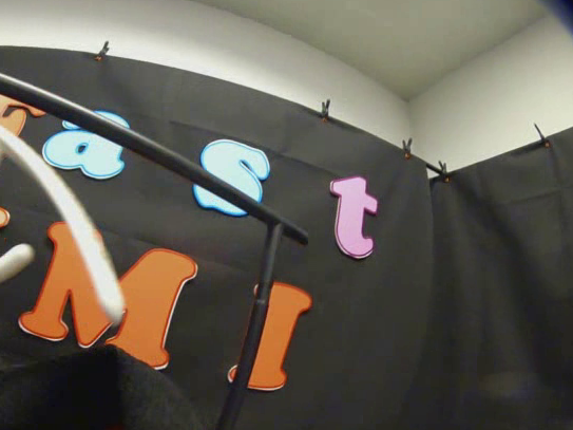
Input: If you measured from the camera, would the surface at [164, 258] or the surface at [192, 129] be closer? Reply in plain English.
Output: The surface at [164, 258], it seems.
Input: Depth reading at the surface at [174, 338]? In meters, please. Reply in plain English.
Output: 0.610 meters from the camera.
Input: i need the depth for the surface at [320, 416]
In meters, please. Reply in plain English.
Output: 0.681 meters from the camera.
